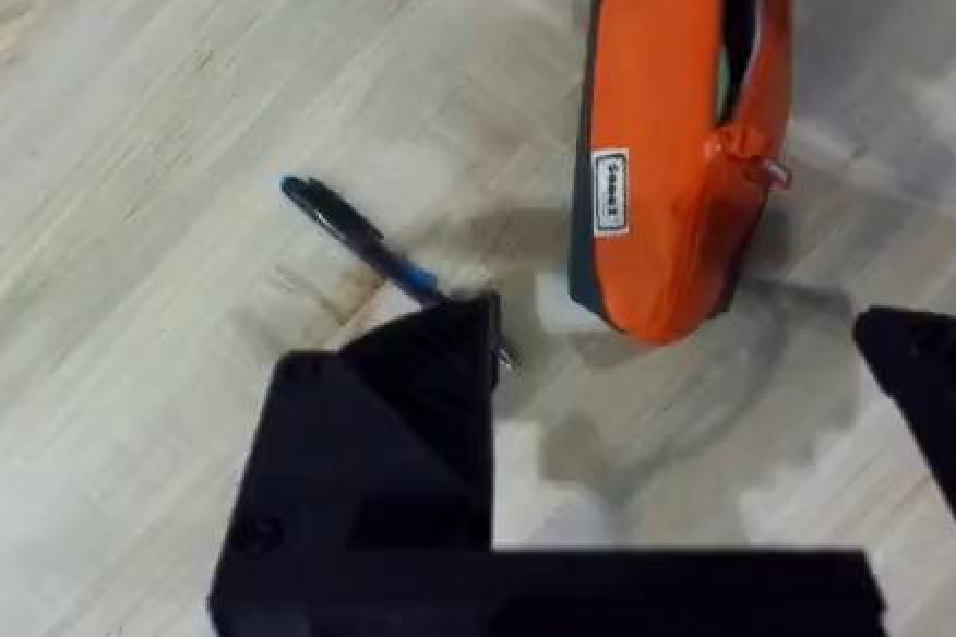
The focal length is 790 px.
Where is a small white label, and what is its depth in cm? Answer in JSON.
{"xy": [610, 160], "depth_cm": 34.5}
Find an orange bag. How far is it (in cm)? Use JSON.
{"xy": [688, 83], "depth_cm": 30.2}
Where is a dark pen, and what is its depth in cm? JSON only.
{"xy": [311, 193], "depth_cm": 39.4}
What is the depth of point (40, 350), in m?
0.41
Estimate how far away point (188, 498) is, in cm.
39.8
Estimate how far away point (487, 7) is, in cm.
39.7
